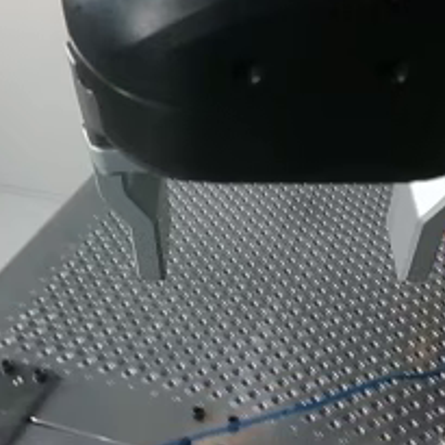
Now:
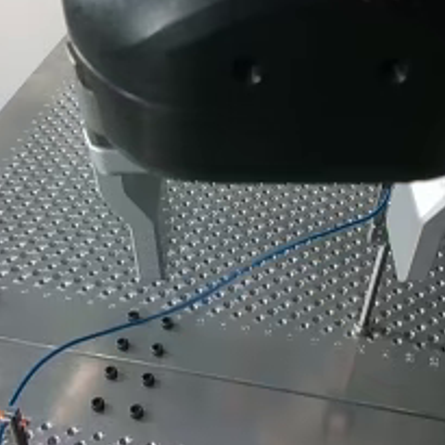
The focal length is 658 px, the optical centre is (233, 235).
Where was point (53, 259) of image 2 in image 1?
[119, 343]
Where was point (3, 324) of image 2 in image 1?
[63, 412]
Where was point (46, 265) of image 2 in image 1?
[112, 350]
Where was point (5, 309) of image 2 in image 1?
[67, 395]
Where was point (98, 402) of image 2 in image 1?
out of view
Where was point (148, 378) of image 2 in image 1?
out of view
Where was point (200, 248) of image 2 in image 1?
[272, 340]
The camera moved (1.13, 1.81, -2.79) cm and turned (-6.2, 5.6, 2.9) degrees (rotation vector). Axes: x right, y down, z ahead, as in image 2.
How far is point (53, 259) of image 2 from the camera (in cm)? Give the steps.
In image 1: (119, 343)
Lens distortion: small
With the camera's turn undone = (119, 343) rotated by (6.2, -5.6, -2.9) degrees = (57, 280)
Parallax in y = 280 - 259 = 21 px
Pixels from centre = 280 - 235 = 45 px
Depth = (focal length × move down - pixels from centre × move ahead) / parallax = (658 × 1.81 - 45 × (-2.79)) / 21 = (1190.98 - (-125.55)) / 21 = 1316.53 / 21 = 62.7 cm
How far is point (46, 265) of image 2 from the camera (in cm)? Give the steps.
In image 1: (112, 350)
Lens distortion: small
With the camera's turn undone = (112, 350) rotated by (6.2, -5.6, -2.9) degrees = (50, 287)
Parallax in y = 287 - 265 = 22 px
Pixels from centre = 287 - 235 = 52 px
Depth = (focal length × move down - pixels from centre × move ahead) / parallax = (658 × 1.81 - 52 × (-2.79)) / 22 = (1190.98 - (-145.08)) / 22 = 1336.06 / 22 = 60.7 cm
